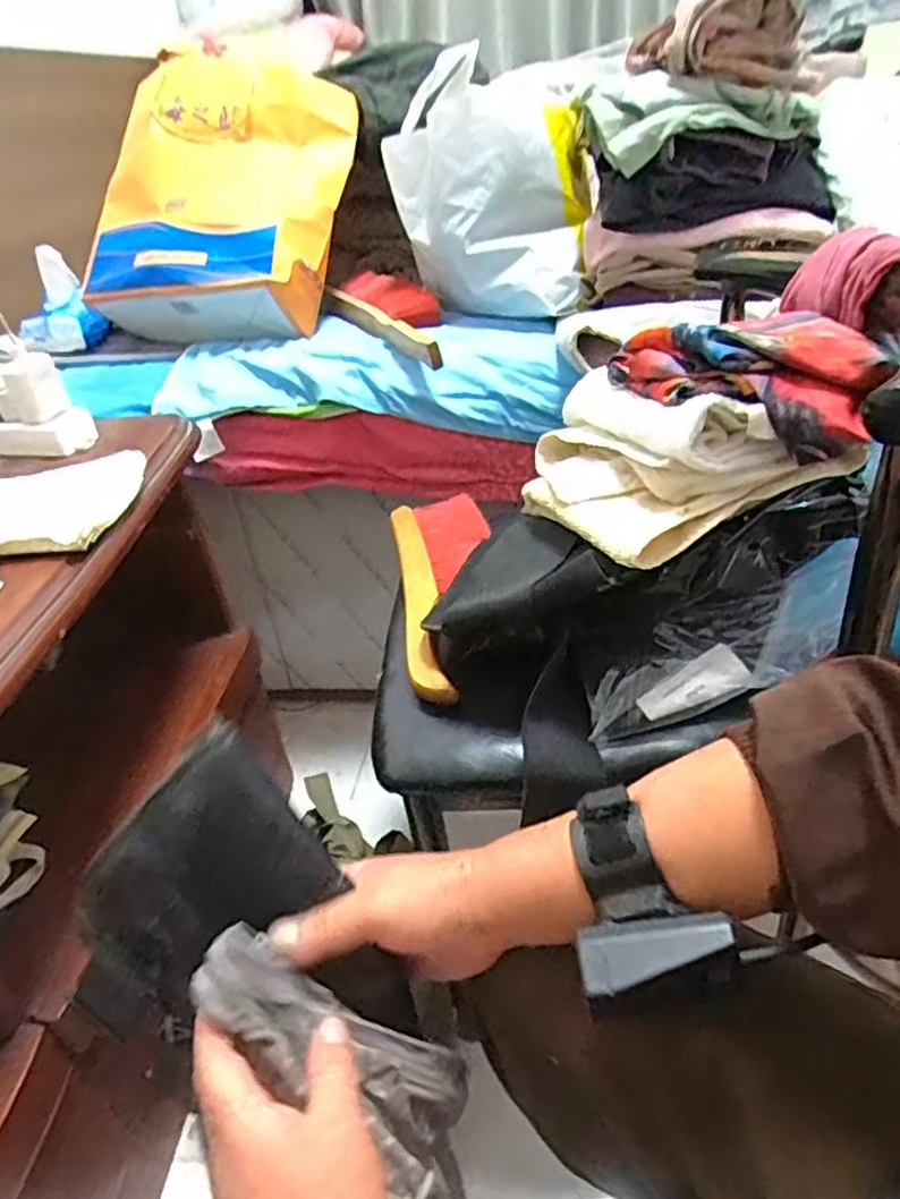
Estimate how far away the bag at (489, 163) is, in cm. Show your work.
Opposite edges: (477, 40), (477, 316)
Physical size ≈ 33.0 cm
Size in the image = 316 − 40 = 276 px
Focal length ≈ 730 px
Distance = focal length × physical size / size in the image = 730 × 33.0 / 276 = 87.3 cm
